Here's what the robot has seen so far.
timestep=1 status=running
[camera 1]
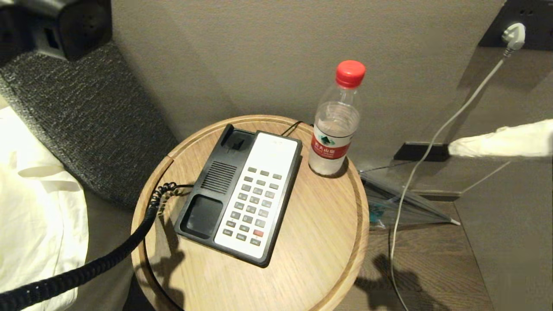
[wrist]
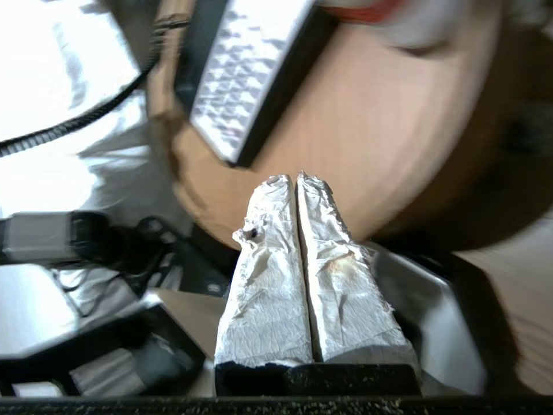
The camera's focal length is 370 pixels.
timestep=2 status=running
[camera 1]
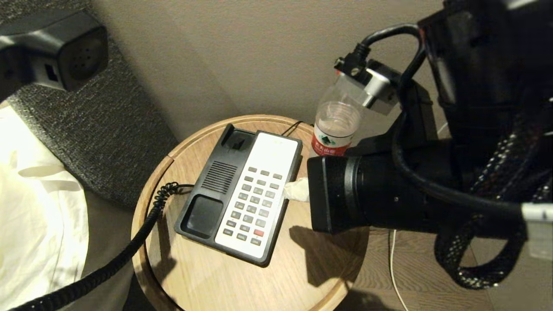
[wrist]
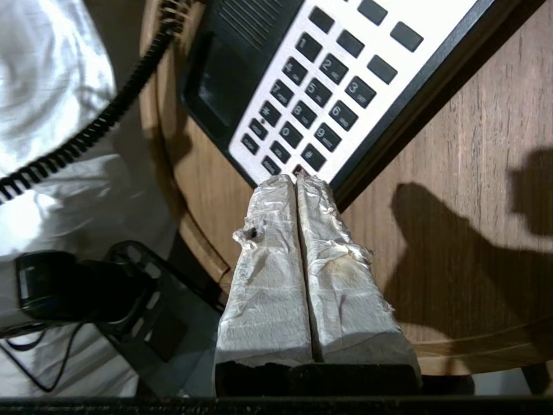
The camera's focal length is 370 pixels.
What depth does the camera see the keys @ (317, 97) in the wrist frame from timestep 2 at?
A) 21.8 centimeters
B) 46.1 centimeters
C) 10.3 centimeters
A
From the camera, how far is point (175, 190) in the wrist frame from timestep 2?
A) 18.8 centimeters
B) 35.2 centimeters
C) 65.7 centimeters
B
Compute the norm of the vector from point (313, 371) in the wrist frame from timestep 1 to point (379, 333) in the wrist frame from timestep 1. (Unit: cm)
1.6 centimeters.
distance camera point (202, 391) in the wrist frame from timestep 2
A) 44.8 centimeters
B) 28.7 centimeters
A
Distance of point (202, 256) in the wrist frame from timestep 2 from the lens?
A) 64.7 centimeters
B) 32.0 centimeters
B
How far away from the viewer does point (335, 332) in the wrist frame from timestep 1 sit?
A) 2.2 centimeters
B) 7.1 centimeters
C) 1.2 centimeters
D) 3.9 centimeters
B
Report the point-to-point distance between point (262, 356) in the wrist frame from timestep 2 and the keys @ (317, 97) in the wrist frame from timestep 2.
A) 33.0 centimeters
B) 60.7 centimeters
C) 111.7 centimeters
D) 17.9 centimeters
D
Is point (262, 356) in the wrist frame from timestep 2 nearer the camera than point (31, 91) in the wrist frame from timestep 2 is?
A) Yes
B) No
A
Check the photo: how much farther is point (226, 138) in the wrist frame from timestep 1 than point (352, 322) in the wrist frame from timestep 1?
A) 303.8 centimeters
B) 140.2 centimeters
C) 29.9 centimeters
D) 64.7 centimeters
C
